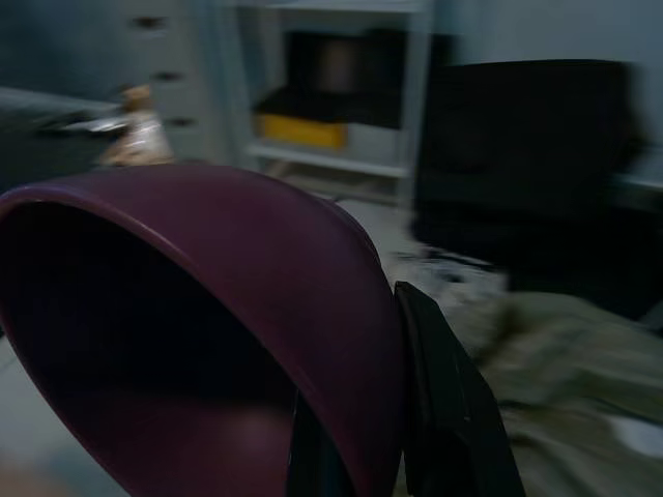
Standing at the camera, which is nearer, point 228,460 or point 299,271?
point 299,271

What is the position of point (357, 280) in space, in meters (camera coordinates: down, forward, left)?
(0.006, 0.074, -0.005)

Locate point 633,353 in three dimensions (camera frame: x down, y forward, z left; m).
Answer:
(0.101, 0.395, -0.283)

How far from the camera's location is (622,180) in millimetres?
900

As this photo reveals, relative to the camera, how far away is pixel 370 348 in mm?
69

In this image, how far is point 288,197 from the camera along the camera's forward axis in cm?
8.0

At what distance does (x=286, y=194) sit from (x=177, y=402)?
0.292 ft

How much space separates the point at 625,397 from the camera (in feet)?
1.284

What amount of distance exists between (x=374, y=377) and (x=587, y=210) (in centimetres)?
102.5

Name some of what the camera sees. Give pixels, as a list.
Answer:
- purple bowl (208,311)

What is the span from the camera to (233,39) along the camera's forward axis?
1163 mm

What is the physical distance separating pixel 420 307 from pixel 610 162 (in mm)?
1006

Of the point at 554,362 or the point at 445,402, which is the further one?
the point at 554,362

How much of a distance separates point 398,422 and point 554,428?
1.369 ft

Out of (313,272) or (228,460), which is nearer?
(313,272)

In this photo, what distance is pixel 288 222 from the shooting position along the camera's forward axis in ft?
0.240

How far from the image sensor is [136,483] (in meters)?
0.116

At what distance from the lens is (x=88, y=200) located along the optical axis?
2.56 inches
